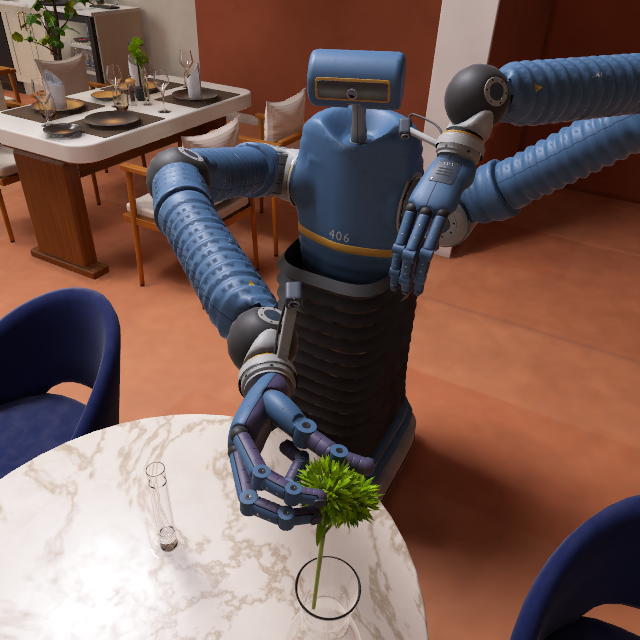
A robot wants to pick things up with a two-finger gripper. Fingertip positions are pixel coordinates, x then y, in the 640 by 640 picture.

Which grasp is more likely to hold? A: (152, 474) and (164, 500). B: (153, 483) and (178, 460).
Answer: A

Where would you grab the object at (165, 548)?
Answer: [[141, 488], [174, 479]]

